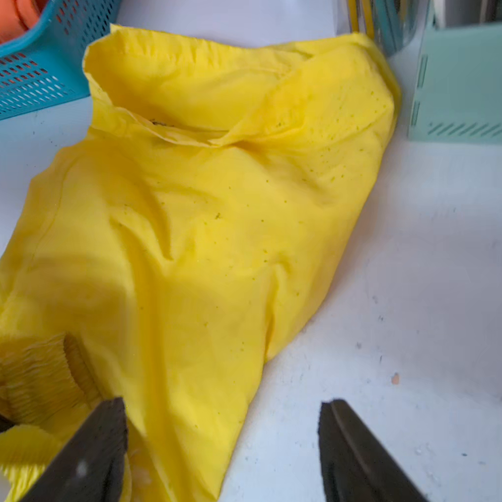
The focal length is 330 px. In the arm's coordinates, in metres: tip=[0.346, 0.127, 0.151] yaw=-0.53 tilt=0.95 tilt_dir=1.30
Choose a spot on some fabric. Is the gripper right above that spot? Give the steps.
Fabric: pixel (166, 267)
Going straight down, the gripper lands at: (308, 409)
Gap right in the picture ≈ -0.105 m
Gap up in the picture ≈ 0.097 m
Picture right, in the arm's axes = (cos(yaw), sin(yaw)) = (cos(-0.53), sin(-0.53)) = (0.863, -0.506)
Picture up, in the arm's axes = (-sin(yaw), cos(yaw)) = (0.506, 0.863)
Move = gap right × picture right + gap up × picture up = -0.105 × (0.863, -0.506) + 0.097 × (0.506, 0.863) = (-0.042, 0.137) m
Target = tip + move = (0.346, 0.127) + (-0.042, 0.137) = (0.304, 0.264) m
Distance to move = √((-0.042)² + 0.137²) = 0.143 m
Lined up (within 0.02 m)? 0.143 ≥ 0.02, so no
